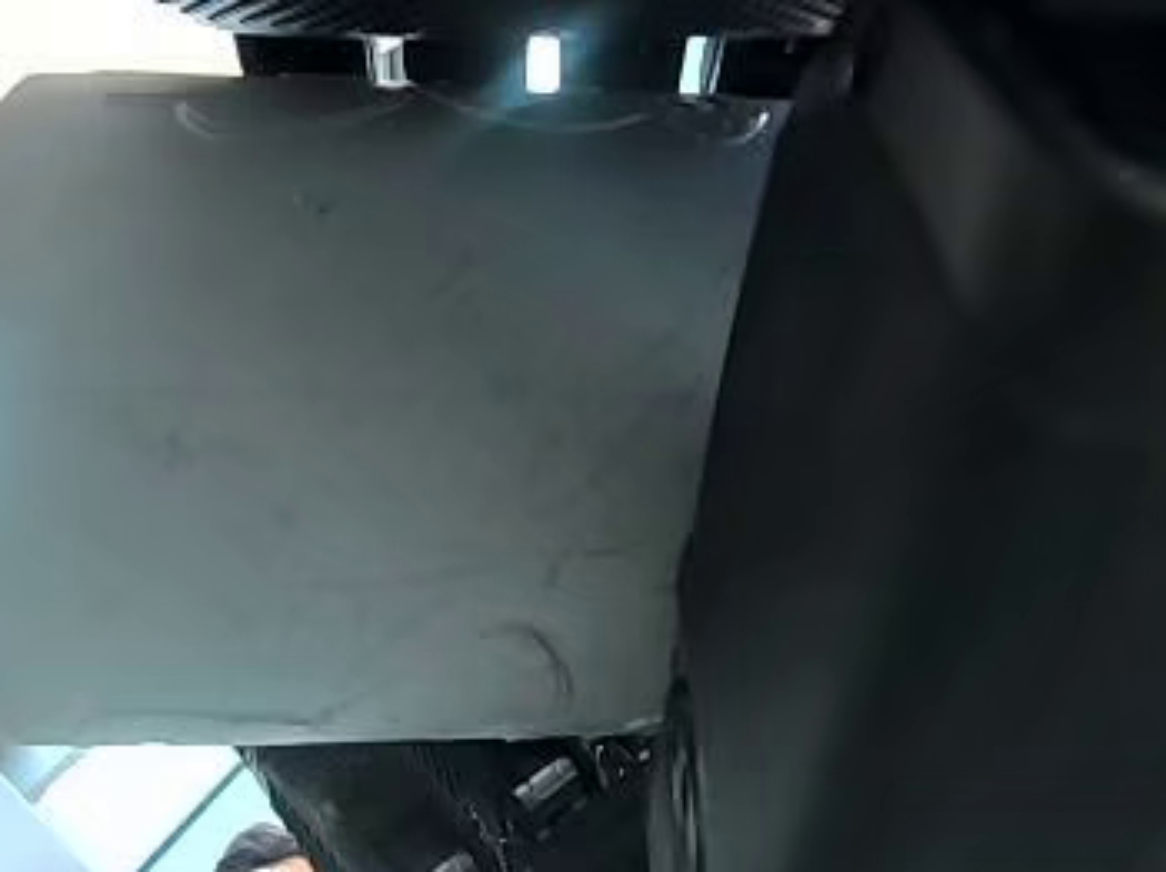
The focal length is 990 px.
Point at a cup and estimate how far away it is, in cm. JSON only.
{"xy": [351, 404], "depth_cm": 7.3}
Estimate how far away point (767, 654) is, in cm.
6.2
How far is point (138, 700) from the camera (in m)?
0.08
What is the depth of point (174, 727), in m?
0.08
